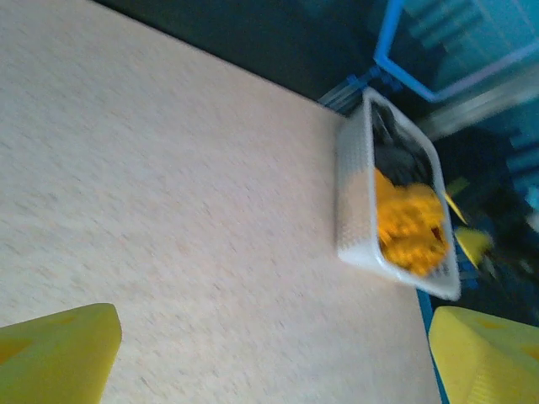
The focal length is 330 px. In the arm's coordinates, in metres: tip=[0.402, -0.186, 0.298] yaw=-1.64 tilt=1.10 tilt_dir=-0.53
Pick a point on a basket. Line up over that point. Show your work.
Basket: pixel (358, 247)
Going straight down, the gripper lands at: (65, 342)
Offset right in the picture ≈ 0.343 m
Offset up in the picture ≈ 0.144 m
Picture right, in the arm's axes = (cos(yaw), sin(yaw)) = (cos(-1.64), sin(-1.64)) = (-0.069, -0.998)
Picture up, in the arm's axes = (-sin(yaw), cos(yaw)) = (0.998, -0.069)
Move = offset right × picture right + offset up × picture up = 0.343 × (-0.069, -0.998) + 0.144 × (0.998, -0.069) = (0.120, -0.352) m
Target = tip + move = (0.402, -0.186) + (0.120, -0.352) = (0.522, -0.538) m
Length of the move = √(0.120² + (-0.352)²) = 0.372 m
Lined up before moving (within 0.02 m)? 0.372 ≥ 0.02, so no
